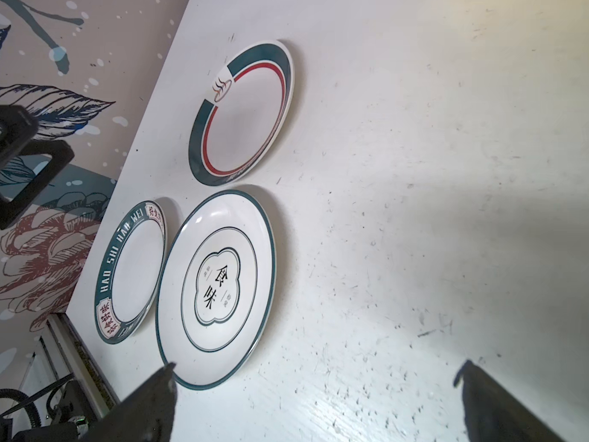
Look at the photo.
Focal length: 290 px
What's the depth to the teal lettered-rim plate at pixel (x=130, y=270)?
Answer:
44.3cm
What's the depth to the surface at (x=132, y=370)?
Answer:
37.8cm
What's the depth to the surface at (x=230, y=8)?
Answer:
48.4cm
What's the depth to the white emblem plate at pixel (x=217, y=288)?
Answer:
30.7cm
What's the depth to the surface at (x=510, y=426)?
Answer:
6.6cm
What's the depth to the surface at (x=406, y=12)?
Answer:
25.0cm
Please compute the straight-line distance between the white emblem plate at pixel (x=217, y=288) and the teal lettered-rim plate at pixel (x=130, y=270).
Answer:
20.8cm
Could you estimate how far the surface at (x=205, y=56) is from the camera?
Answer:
49.2cm
